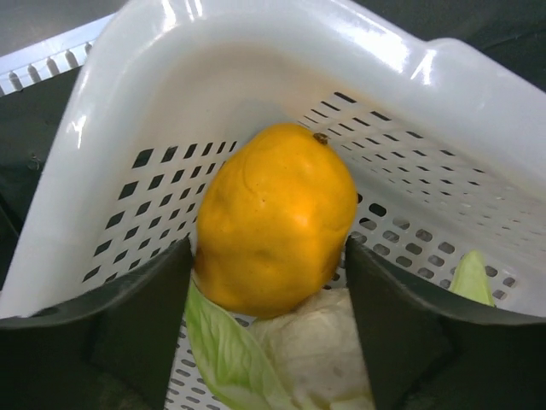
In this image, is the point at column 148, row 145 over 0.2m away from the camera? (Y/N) N
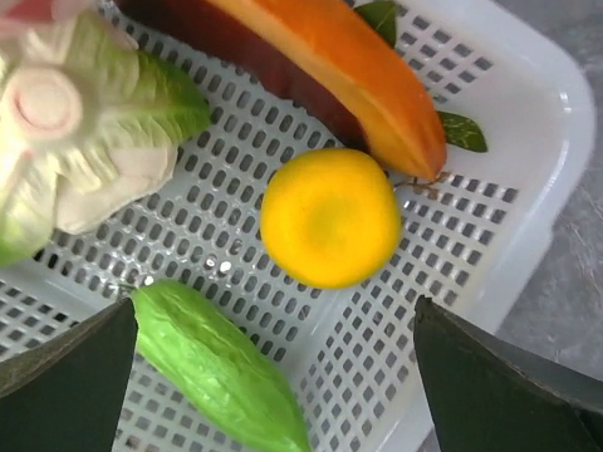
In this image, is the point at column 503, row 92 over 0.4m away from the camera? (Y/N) N
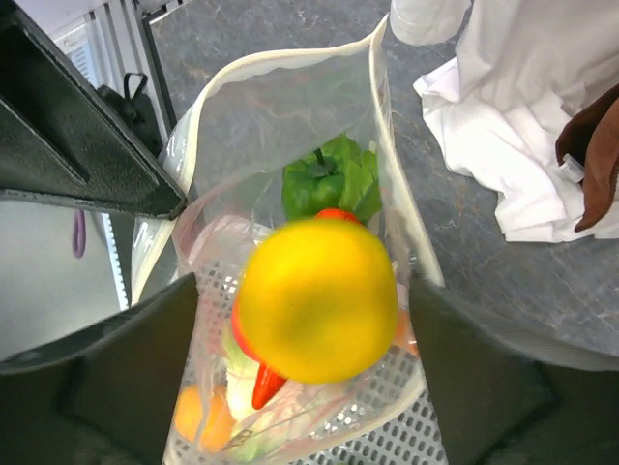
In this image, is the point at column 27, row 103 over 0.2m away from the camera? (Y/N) N
